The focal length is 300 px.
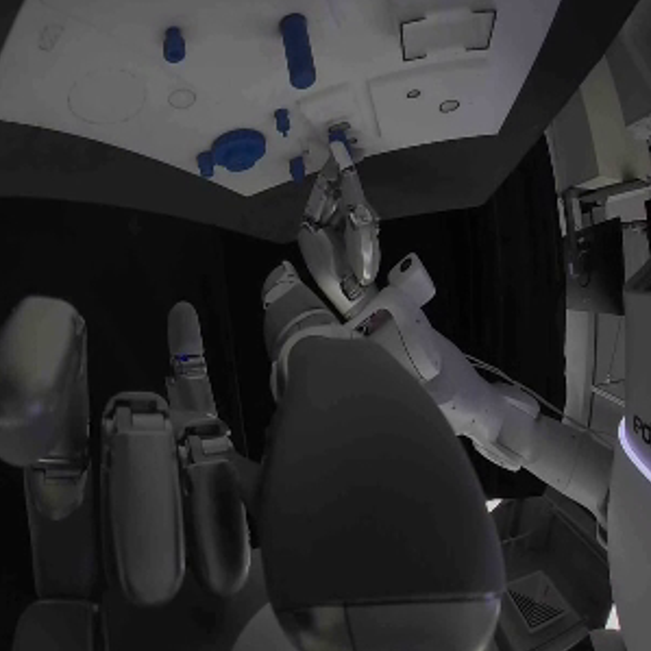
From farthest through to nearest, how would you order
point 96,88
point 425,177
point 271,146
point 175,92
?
point 425,177 > point 271,146 > point 175,92 > point 96,88

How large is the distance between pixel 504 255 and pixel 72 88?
162.6 cm

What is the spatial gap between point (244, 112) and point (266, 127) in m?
0.039

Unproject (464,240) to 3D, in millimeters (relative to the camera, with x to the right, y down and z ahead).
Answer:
(721, -356, 1445)

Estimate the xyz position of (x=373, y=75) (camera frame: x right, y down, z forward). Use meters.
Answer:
(0.053, -0.183, 0.241)

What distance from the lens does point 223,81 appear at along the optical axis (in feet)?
0.623

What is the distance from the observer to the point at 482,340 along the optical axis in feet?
4.766

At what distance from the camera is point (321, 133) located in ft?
1.041

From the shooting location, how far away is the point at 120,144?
228 millimetres

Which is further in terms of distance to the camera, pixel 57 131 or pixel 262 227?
pixel 262 227

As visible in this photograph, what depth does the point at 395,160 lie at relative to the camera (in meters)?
0.447

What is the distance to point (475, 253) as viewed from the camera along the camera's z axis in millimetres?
1444

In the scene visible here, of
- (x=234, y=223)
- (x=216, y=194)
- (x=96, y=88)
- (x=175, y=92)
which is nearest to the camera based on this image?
(x=96, y=88)

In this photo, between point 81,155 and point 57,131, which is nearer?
point 57,131

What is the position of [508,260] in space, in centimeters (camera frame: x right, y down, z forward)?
(91.5, -27.8, 134.5)

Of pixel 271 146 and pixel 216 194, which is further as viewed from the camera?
pixel 216 194

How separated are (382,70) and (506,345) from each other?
144.6 centimetres

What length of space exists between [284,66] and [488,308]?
149.3 centimetres

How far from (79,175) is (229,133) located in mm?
179

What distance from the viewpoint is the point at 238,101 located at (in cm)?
23.9

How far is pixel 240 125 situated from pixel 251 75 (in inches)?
3.65

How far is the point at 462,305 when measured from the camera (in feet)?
4.768

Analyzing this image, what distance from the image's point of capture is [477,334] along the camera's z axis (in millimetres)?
1468
